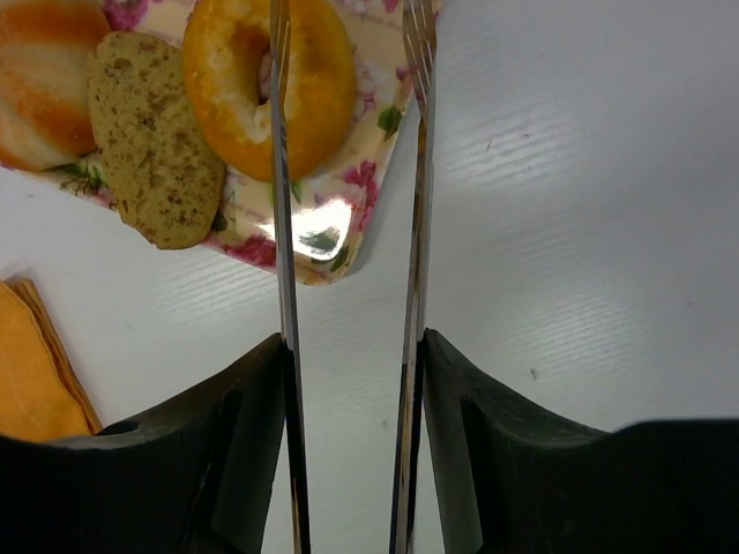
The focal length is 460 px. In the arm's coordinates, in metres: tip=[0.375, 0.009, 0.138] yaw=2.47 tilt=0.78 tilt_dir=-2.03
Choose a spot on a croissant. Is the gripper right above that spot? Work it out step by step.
Croissant: pixel (47, 35)
Spot straight below the gripper: (402, 292)
Offset right in the picture ≈ -0.161 m
Offset up in the picture ≈ 0.130 m
Picture right, in the arm's axes = (cos(yaw), sin(yaw)) = (cos(2.47), sin(2.47)) = (-0.783, 0.622)
Picture up, in the arm's axes = (-sin(yaw), cos(yaw)) = (-0.622, -0.783)
Move = offset right × picture right + offset up × picture up = -0.161 × (-0.783, 0.622) + 0.130 × (-0.622, -0.783) = (0.045, -0.202) m
New position = tip + move = (0.375, 0.009) + (0.045, -0.202) = (0.420, -0.193) m
Length of the move = √(0.045² + (-0.202)²) = 0.207 m
Lined up (within 0.02 m)? 0.207 ≥ 0.02, so no
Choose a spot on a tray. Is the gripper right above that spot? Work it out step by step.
Tray: pixel (335, 201)
Spot straight below the gripper: (402, 292)
Offset right in the picture ≈ -0.036 m
Offset up in the picture ≈ 0.050 m
Picture right, in the arm's axes = (cos(yaw), sin(yaw)) = (cos(2.47), sin(2.47)) = (-0.783, 0.622)
Picture up, in the arm's axes = (-sin(yaw), cos(yaw)) = (-0.622, -0.783)
Move = offset right × picture right + offset up × picture up = -0.036 × (-0.783, 0.622) + 0.050 × (-0.622, -0.783) = (-0.003, -0.062) m
New position = tip + move = (0.375, 0.009) + (-0.003, -0.062) = (0.372, -0.053) m
Length of the move = √((-0.003)² + (-0.062)²) = 0.062 m
Lined up (within 0.02 m)? 0.062 ≥ 0.02, so no
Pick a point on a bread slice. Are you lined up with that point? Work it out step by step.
Bread slice: pixel (165, 176)
Spot straight below the gripper: (402, 292)
Offset right in the picture ≈ -0.119 m
Offset up in the picture ≈ 0.064 m
Picture right, in the arm's axes = (cos(yaw), sin(yaw)) = (cos(2.47), sin(2.47)) = (-0.783, 0.622)
Picture up, in the arm's axes = (-sin(yaw), cos(yaw)) = (-0.622, -0.783)
Move = offset right × picture right + offset up × picture up = -0.119 × (-0.783, 0.622) + 0.064 × (-0.622, -0.783) = (0.053, -0.124) m
New position = tip + move = (0.375, 0.009) + (0.053, -0.124) = (0.428, -0.115) m
Length of the move = √(0.053² + (-0.124)²) = 0.135 m
Lined up (within 0.02 m)? 0.135 ≥ 0.02, so no
